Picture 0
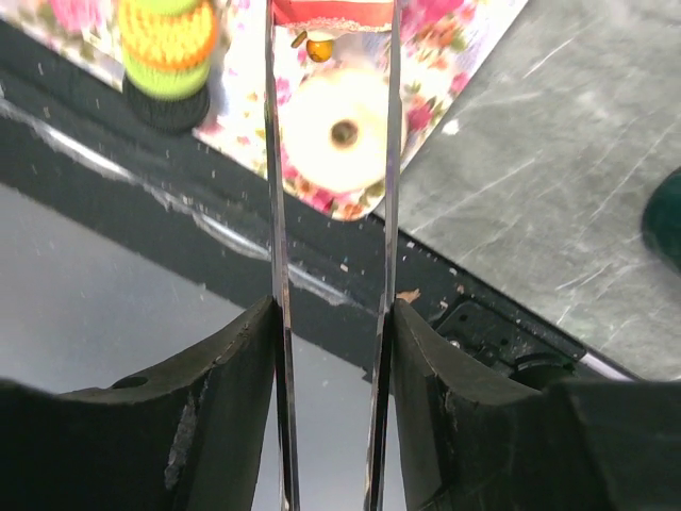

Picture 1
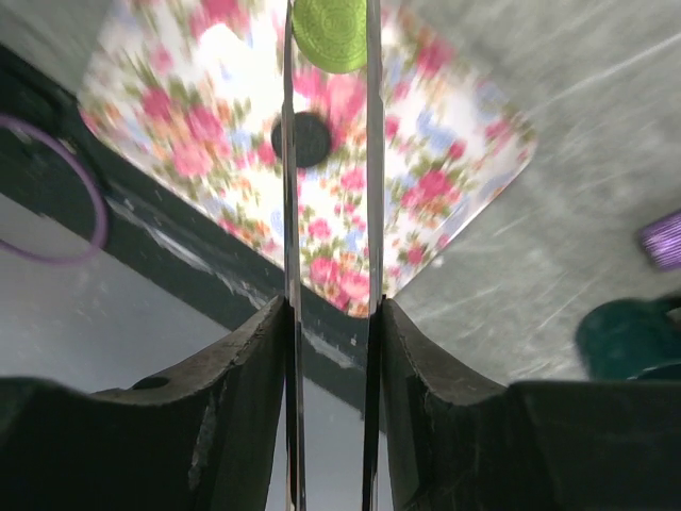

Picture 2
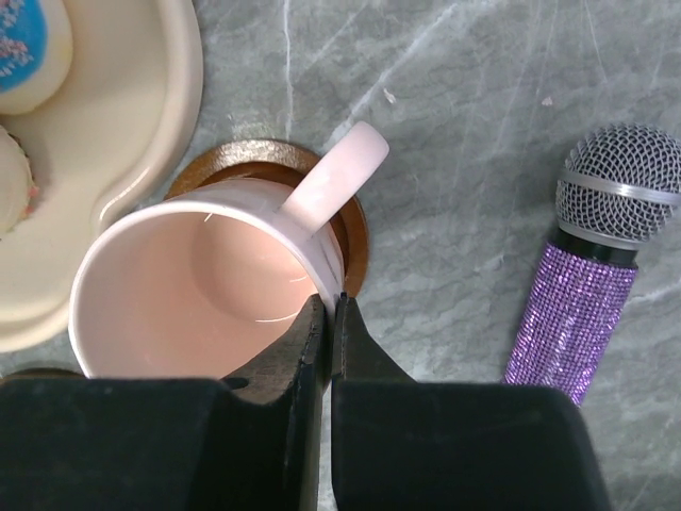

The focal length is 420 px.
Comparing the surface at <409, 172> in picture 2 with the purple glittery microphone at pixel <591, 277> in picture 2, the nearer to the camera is the purple glittery microphone at pixel <591, 277> in picture 2.
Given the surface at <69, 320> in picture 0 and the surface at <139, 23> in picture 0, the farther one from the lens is the surface at <69, 320> in picture 0.
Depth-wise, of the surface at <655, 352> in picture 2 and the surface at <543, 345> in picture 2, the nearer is the surface at <543, 345> in picture 2.
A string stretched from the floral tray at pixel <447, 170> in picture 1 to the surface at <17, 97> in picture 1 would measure 35.3 cm.
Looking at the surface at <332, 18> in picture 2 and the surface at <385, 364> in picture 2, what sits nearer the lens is the surface at <385, 364> in picture 2.
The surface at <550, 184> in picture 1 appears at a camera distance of 32.4 cm.
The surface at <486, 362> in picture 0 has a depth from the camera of 33.0 cm.
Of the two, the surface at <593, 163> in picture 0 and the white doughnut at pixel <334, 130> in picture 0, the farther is the surface at <593, 163> in picture 0.
